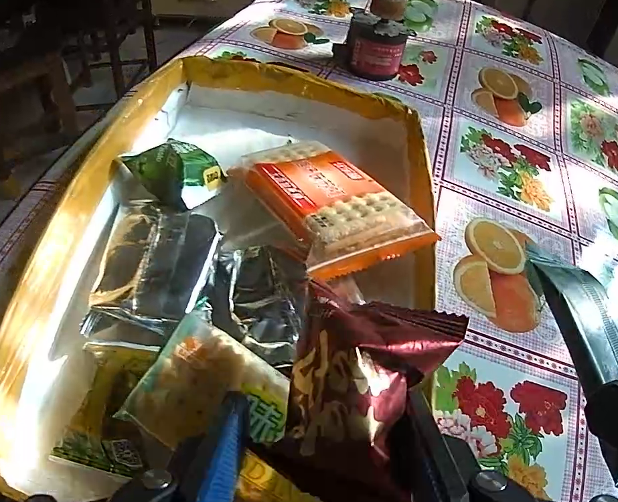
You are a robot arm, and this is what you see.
Prompt: Where in the image do you see the dark red snack packet, and how far from the camera (in inches)?
Response: 346,394, 4 inches

Prompt: Does the spot at pixel 209,140 appear closer to the camera than the fruit-patterned tablecloth seen at 527,139 in this picture? Return a boolean.
Response: True

Prompt: Point to a green packet.
Response: 175,169

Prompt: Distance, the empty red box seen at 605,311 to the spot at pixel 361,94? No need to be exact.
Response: Not in the image.

